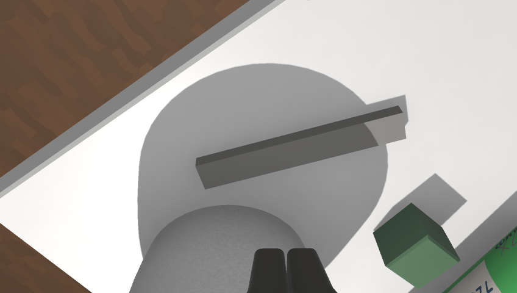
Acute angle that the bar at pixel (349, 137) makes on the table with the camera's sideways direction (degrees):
15
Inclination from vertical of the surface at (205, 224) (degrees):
9
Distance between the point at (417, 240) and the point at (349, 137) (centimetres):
6
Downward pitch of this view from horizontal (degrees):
58
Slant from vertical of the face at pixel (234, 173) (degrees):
90
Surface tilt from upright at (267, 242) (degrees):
6
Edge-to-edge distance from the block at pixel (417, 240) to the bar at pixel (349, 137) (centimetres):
4
